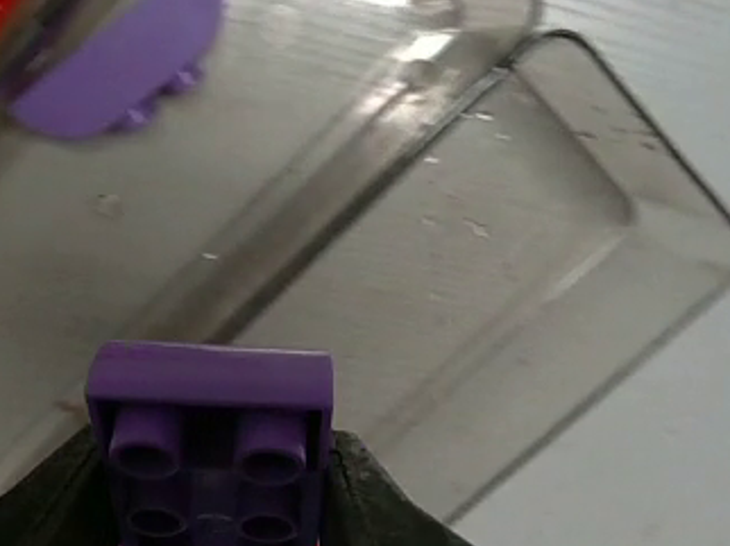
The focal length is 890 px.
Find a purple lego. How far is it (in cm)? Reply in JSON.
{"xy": [146, 55], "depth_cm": 21.8}
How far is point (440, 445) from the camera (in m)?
0.27
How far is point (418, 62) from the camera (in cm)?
25.3
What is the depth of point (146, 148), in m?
0.26
